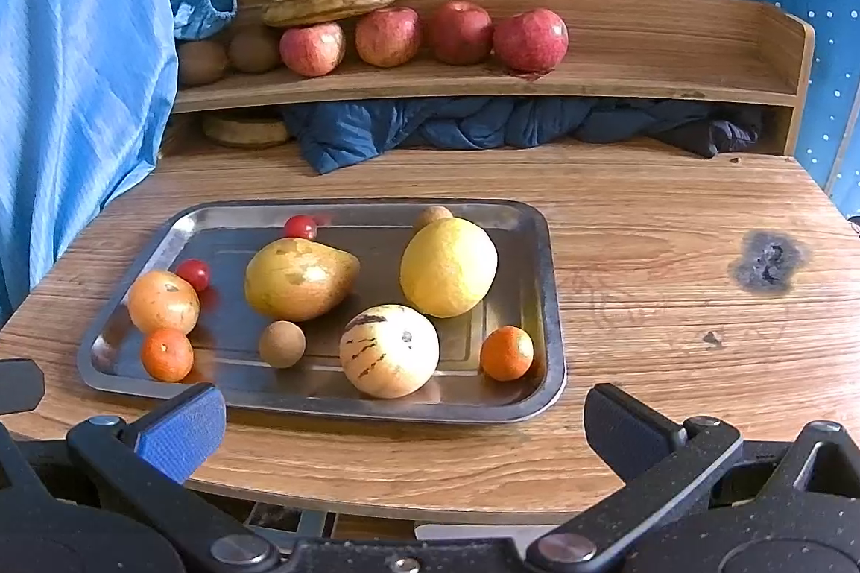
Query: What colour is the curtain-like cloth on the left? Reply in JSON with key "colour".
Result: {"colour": "blue"}
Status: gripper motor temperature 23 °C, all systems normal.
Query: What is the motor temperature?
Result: 23 °C
Query: How much jaw opening does the cream melon seen at x=390, y=350 require? A rough figure will do. Reply in plain English.
Result: The breadth of the cream melon seen at x=390, y=350 is about 2 in.
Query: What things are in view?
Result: Assorted fruits, a metal tray, a wooden table, a shelf, blue cloth, gripper jaws
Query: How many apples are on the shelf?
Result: Four apples
